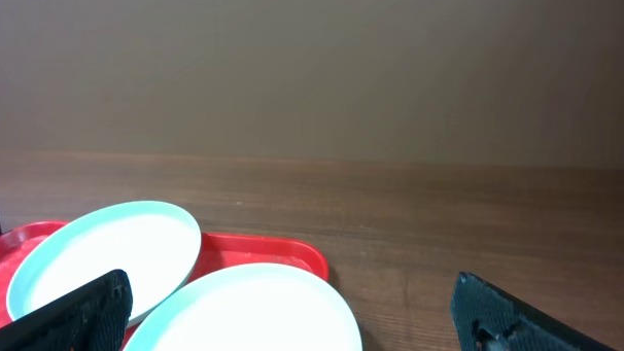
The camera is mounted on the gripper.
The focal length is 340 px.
**Question:** How much more must the gripper move forward for its fingers to be level with the white plate @ (137,237)?
a. 26 centimetres b. 49 centimetres
**Answer:** a

**Question:** The white plate @ (137,237) sits on which side of the fingers, left or right?
a. left b. right
**Answer:** a

**Question:** How far away does the small tray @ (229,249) sit from the point where this was shot?
a. 19 centimetres b. 39 centimetres
**Answer:** b

